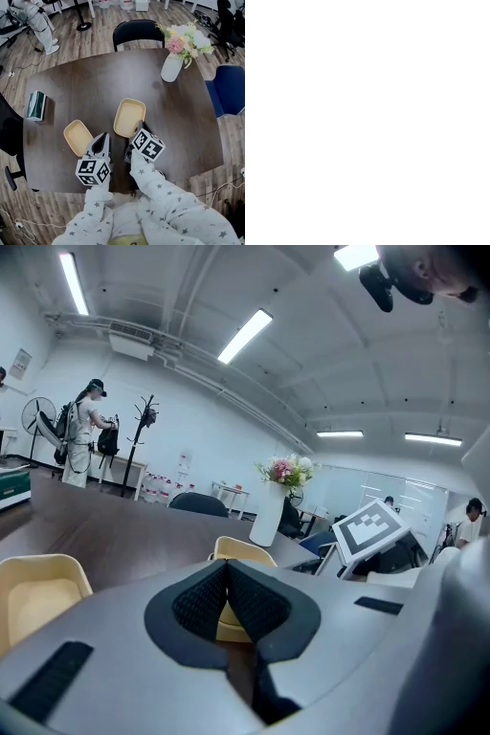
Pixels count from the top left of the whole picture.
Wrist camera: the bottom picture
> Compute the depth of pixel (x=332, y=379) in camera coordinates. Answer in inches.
Somewhere near 99.4 in.
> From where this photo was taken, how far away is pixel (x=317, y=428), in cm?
Roughly 445.5 cm.
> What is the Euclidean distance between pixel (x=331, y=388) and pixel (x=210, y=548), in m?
About 4.124 m.
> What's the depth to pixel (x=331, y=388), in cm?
The camera is 280.7 cm from pixel (x=331, y=388).
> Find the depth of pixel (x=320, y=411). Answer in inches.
Roughly 149.0 in.
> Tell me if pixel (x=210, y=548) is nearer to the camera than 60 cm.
yes
